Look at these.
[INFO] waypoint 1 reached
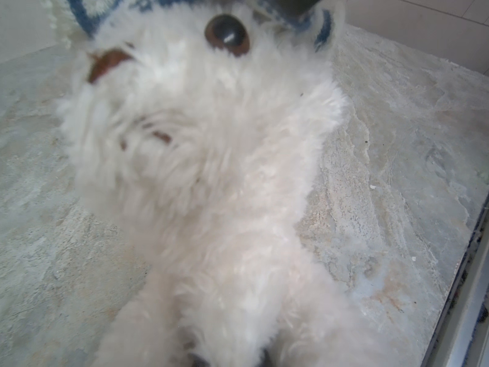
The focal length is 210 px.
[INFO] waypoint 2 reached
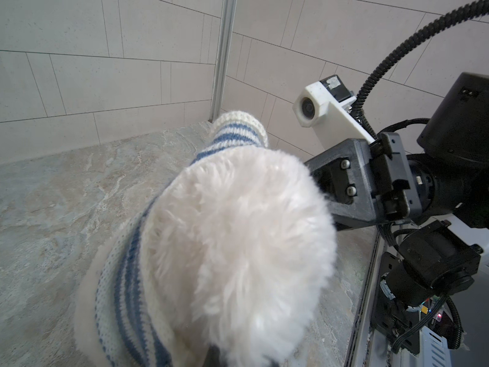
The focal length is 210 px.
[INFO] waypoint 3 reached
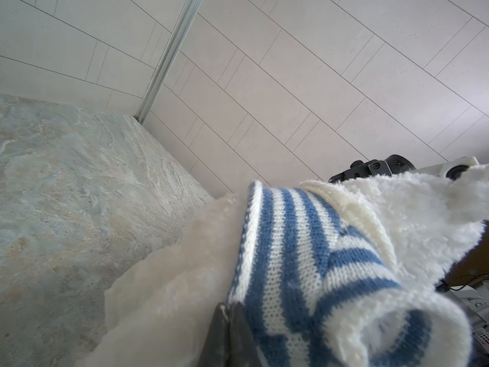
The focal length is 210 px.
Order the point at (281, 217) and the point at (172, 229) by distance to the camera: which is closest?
The point at (281, 217).
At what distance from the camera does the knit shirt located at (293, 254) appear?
Approximately 3.9 in.
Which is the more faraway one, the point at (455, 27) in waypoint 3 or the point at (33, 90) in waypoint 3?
The point at (455, 27) in waypoint 3.
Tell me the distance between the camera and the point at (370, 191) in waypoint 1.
Approximately 10.2 in.
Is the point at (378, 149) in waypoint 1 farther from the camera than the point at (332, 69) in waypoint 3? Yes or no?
No.
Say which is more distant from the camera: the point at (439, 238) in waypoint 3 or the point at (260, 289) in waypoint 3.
The point at (439, 238) in waypoint 3.
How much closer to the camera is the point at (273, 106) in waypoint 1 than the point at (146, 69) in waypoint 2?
21.3 in.
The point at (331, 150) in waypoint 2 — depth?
Approximately 7.0 in.
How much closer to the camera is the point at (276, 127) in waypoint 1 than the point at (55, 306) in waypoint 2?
7.1 in.
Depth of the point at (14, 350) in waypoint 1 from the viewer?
Approximately 5.7 in.
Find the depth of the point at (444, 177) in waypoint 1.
Approximately 11.1 in.
